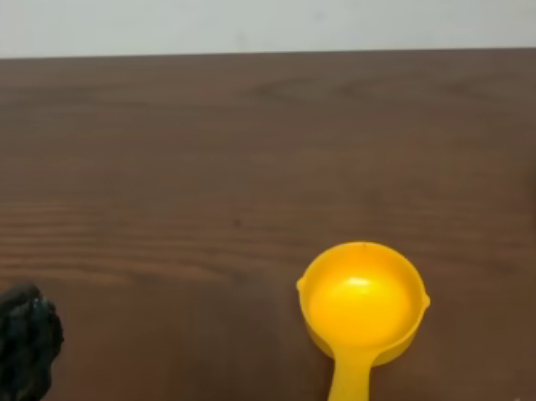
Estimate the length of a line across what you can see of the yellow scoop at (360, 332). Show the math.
Actual size ≈ 5.4 cm
Edge pixels: (315, 341), (419, 321)
Size in the image = √((419 - 315)² + (341 - 321)²) = 106 px
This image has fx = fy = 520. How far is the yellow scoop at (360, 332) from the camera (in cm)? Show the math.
Distance = focal length · actual size / size in the image = 520 · 5.4 / 106 = 26.5 cm
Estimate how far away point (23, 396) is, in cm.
8.9
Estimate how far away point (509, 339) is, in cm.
28.4
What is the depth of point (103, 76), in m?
0.564
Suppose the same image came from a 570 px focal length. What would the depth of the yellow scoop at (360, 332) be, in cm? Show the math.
Distance = focal length · actual size / size in the image = 570 · 5.4 / 106 = 29.0 cm
